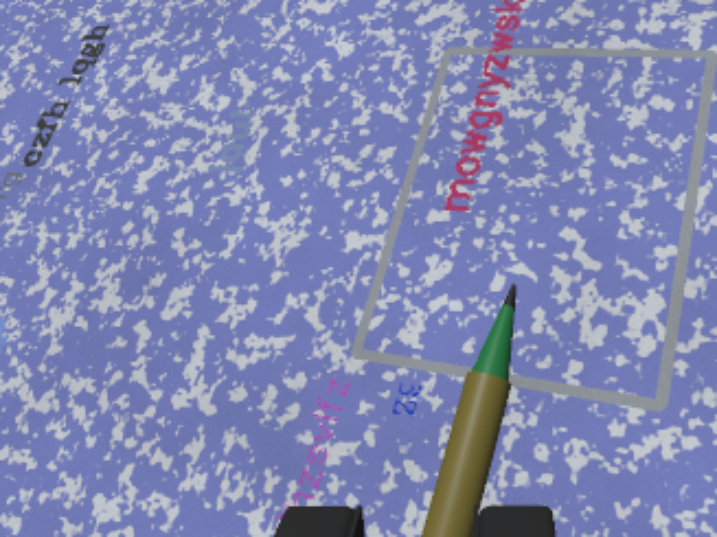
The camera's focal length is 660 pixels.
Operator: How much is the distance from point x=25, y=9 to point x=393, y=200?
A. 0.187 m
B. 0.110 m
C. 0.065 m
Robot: A.
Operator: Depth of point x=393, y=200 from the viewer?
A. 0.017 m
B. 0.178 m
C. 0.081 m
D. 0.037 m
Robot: B.
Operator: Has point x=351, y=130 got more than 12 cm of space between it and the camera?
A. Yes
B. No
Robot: A.
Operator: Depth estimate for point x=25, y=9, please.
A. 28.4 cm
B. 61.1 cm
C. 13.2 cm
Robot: A.
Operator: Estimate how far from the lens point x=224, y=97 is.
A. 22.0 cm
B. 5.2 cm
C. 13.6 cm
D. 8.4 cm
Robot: A.
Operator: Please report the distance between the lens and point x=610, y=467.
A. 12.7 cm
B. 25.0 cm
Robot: A.
